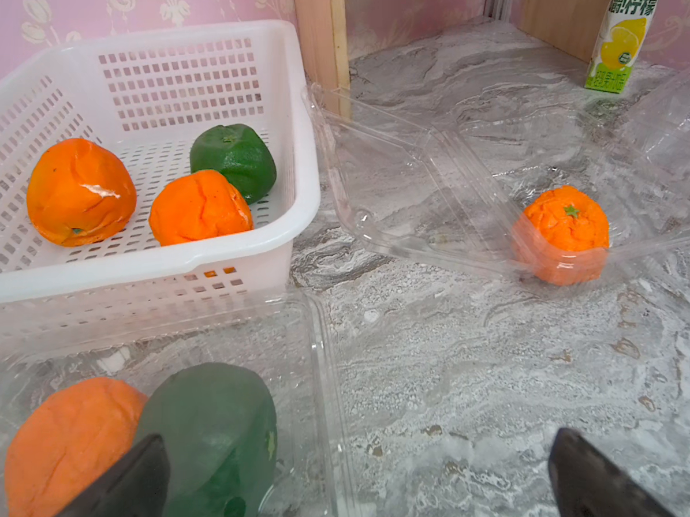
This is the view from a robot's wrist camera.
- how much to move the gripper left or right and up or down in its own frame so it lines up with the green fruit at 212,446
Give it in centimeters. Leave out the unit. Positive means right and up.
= [-6.3, -6.3]
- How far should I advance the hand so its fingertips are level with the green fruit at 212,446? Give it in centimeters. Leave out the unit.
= 4.6
